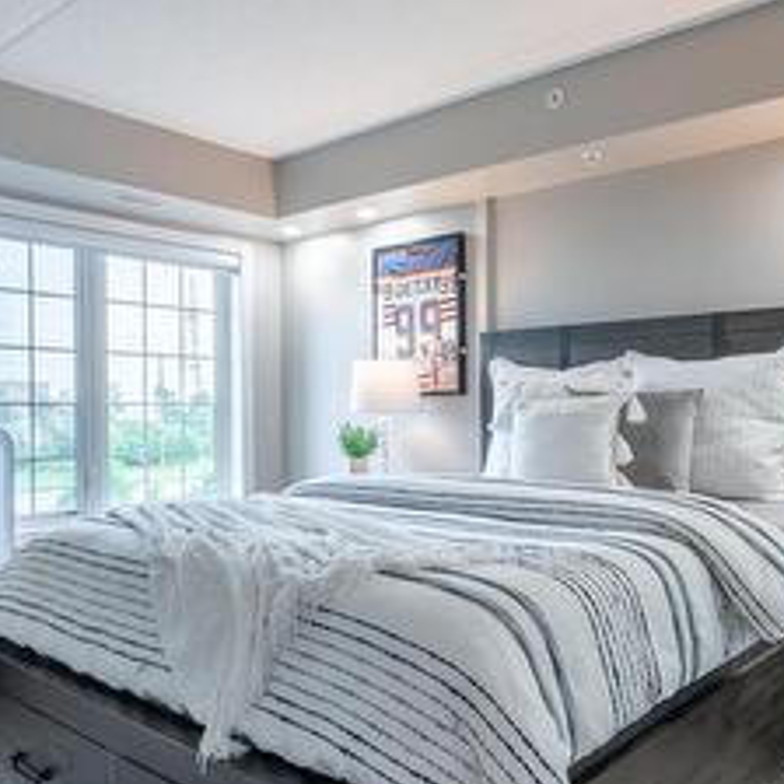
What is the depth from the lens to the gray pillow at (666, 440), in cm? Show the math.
Edges: (661, 392), (661, 490)
Actual span across the line of sight ≈ 33.5 cm
Span in the image = 490 − 392 = 98 px
Focal length ≈ 830 px
Depth = focal length × actual span ÷ span in the image = 830 × 33.5 ÷ 98 = 283.7 cm
